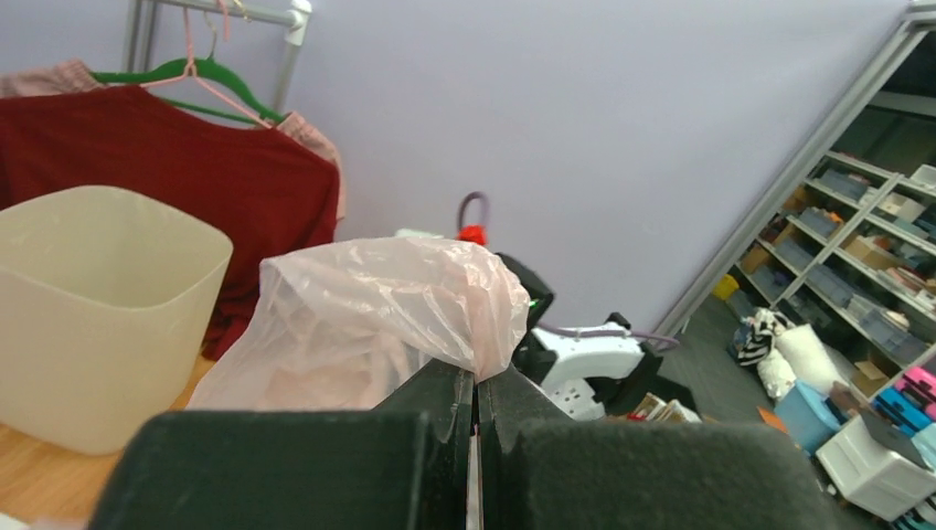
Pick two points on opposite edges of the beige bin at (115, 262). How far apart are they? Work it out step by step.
Actual span ≈ 31.9 cm
Edge pixels: (47, 440), (129, 191)
Apparent span = √((129 − 47)² + (440 − 191)²) = 262 px
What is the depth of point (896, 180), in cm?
419.9
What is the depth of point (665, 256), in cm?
83.8
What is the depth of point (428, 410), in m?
0.079
